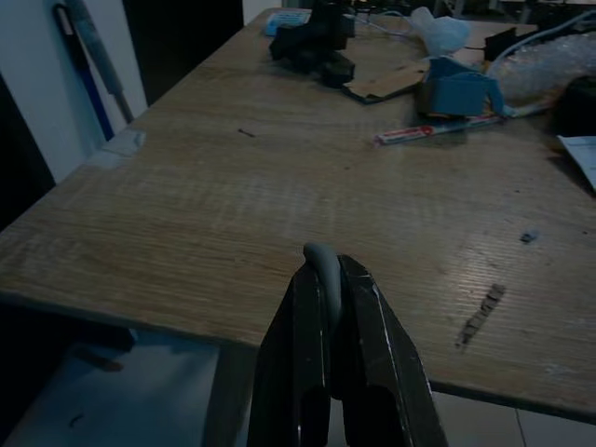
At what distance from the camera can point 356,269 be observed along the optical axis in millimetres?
94

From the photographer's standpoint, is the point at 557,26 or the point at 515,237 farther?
the point at 557,26

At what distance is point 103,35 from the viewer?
781mm

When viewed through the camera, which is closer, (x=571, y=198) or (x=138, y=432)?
(x=571, y=198)

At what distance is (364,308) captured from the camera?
3.12 inches

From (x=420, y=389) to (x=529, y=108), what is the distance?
382mm

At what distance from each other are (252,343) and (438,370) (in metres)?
0.084

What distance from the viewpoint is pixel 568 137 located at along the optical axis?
332 mm

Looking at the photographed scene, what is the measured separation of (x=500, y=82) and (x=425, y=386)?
1.255 ft

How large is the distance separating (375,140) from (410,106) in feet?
0.278

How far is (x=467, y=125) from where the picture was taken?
1.138 feet

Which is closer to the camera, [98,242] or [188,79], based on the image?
[98,242]

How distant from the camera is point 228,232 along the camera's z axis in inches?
9.31

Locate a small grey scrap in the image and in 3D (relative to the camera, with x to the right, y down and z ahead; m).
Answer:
(322, 271), at (0.005, 0.012, 0.091)

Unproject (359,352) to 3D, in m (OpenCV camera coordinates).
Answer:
(0.011, 0.024, 0.070)

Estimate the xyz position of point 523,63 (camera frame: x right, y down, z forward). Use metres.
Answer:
(0.212, -0.150, 0.364)

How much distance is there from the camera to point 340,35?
45.5 cm

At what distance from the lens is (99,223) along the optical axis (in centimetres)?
24.1
